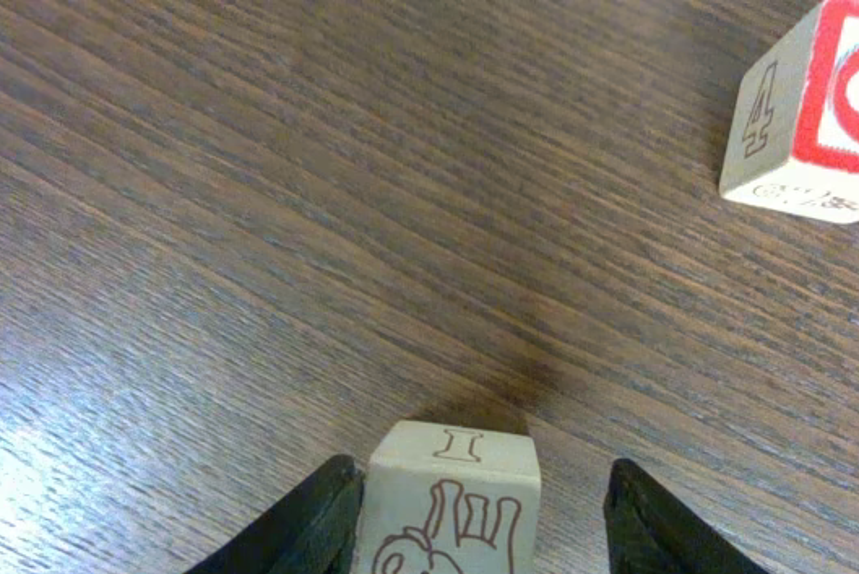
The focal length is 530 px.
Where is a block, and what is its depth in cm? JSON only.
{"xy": [453, 482], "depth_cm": 8.8}
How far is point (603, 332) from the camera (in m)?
0.121
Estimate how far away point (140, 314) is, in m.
0.125
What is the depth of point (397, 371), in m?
0.122
